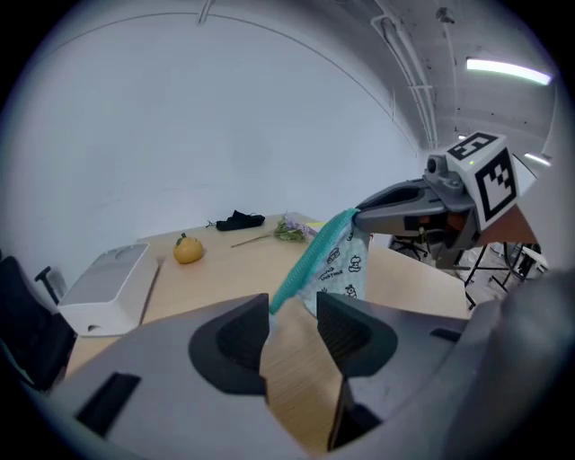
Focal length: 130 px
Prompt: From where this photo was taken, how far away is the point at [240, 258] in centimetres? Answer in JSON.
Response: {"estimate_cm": 41.5}

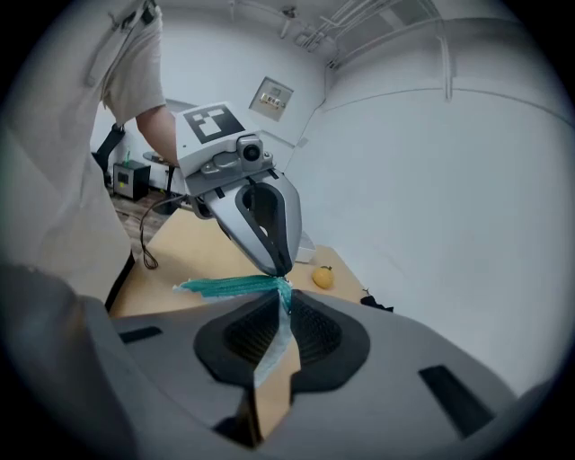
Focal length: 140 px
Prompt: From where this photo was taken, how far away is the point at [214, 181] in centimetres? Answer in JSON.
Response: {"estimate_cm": 12.5}

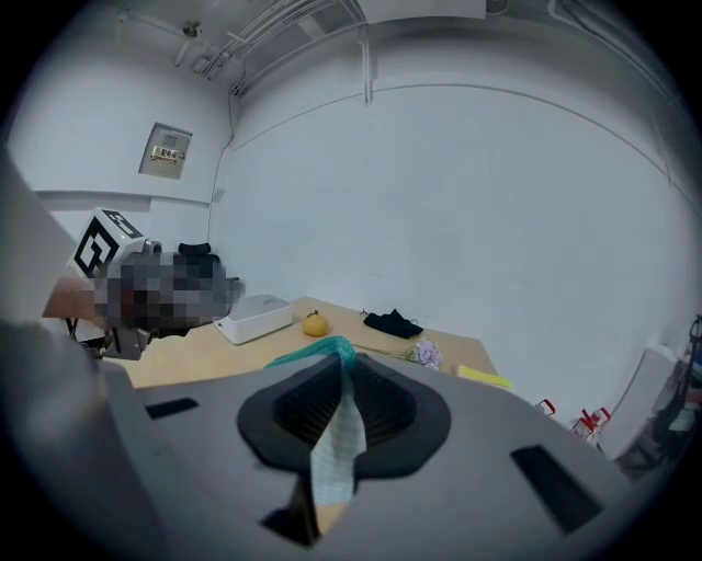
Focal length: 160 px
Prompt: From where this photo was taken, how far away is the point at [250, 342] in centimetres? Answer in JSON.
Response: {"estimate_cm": 47.0}

